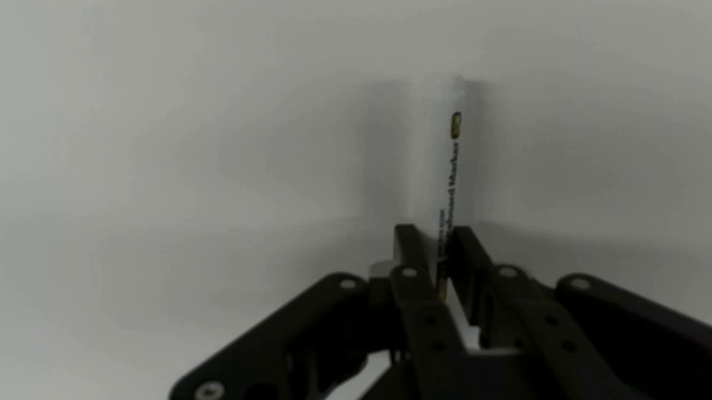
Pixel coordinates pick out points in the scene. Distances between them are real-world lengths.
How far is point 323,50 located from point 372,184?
5.9 cm

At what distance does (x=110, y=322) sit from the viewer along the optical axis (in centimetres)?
23.4

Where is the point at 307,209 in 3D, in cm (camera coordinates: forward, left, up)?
(19.7, 2.2, -0.4)

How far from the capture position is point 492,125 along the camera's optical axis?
176mm

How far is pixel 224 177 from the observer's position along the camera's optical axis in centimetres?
19.6

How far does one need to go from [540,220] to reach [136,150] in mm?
181

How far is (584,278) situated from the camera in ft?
0.397

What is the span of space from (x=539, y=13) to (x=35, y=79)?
0.208 meters

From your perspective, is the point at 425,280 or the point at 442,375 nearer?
the point at 442,375

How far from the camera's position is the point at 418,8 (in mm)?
163

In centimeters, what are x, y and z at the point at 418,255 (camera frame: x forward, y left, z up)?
(14.3, -2.1, -1.8)

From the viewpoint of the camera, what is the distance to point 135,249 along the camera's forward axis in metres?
0.215

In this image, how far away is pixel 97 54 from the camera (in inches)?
7.15

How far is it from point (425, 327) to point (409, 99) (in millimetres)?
105

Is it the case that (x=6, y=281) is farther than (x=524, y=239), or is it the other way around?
(x=6, y=281)

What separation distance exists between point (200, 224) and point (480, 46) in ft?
0.477

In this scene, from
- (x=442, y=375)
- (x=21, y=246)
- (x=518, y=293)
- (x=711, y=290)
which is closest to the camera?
(x=442, y=375)

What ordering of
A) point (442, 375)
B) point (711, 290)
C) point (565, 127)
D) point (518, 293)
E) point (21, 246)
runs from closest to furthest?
1. point (442, 375)
2. point (518, 293)
3. point (565, 127)
4. point (711, 290)
5. point (21, 246)

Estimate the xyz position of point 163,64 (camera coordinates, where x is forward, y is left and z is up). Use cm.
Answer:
(18.0, 7.9, 5.6)

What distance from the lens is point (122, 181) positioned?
202 millimetres

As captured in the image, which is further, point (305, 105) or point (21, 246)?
point (21, 246)

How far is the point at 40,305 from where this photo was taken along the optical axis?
0.775 feet

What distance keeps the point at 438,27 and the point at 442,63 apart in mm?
13
